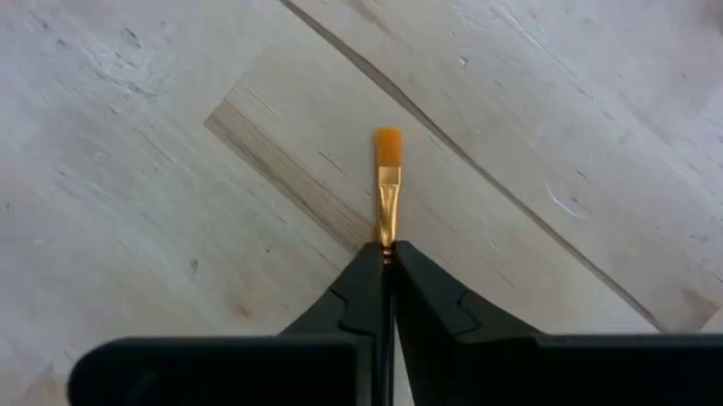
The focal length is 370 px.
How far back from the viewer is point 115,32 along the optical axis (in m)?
0.11

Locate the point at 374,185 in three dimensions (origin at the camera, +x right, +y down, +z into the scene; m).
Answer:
(0.004, -0.005, 0.112)

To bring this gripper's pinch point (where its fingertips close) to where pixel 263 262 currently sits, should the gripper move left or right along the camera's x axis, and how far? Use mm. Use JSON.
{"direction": "left", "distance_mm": 40}

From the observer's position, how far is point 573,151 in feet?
0.36

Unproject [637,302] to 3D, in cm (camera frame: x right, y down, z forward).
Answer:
(8.5, 3.1, 11.2)

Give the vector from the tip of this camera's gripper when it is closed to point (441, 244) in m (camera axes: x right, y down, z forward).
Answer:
(0.014, -0.005, 0.003)

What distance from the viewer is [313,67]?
111 millimetres

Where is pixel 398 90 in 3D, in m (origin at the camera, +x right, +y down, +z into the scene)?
(0.011, -0.033, 0.111)

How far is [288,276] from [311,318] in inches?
1.99

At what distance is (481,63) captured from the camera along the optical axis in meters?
0.11

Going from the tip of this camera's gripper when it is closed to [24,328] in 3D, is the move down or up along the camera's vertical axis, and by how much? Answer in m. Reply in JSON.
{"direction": "down", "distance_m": 0.022}

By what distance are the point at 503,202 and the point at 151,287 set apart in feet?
0.36

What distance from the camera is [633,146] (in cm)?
11.0

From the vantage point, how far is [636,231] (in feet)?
0.36

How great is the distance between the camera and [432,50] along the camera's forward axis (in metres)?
0.11

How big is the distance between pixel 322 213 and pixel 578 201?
7.8 centimetres

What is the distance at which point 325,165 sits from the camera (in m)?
0.11

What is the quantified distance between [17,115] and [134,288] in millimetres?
64

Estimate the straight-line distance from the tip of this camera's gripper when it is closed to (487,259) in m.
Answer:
0.03

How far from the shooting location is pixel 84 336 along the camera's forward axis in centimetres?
11.4

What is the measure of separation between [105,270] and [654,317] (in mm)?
170

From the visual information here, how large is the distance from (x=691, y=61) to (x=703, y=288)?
0.226ft
